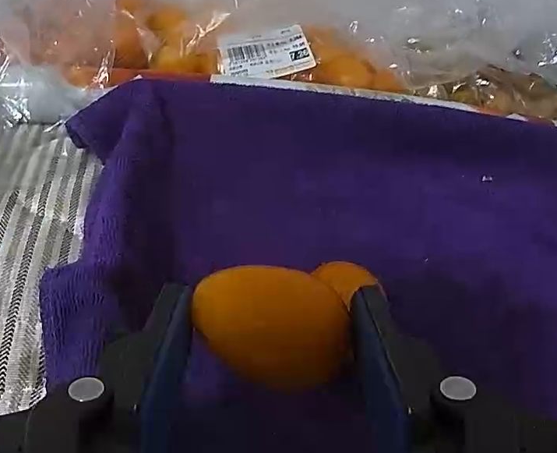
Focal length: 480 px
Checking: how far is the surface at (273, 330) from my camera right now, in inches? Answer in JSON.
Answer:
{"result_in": 4.2}
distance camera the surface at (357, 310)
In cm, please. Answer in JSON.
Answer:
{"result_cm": 11.1}
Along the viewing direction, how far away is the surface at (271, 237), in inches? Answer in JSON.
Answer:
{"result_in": 8.2}
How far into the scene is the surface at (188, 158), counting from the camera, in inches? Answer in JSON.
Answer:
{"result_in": 8.7}
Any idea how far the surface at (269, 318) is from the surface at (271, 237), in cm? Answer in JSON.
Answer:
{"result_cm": 10.2}
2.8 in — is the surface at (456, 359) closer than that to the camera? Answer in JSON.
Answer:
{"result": false}
